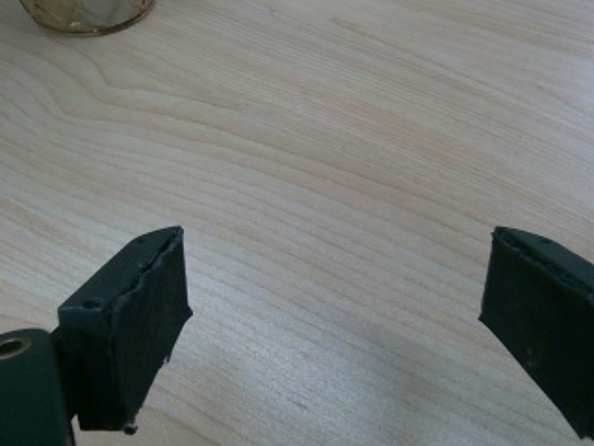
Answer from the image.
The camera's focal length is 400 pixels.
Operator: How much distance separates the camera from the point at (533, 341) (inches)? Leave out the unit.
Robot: 3.0
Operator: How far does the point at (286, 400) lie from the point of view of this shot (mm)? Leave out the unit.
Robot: 124
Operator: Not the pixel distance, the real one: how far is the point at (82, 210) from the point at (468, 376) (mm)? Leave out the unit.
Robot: 152
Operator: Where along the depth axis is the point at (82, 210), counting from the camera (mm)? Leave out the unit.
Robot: 157
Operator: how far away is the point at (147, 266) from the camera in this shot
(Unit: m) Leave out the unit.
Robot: 0.078
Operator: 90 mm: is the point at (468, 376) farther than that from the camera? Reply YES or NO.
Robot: YES.
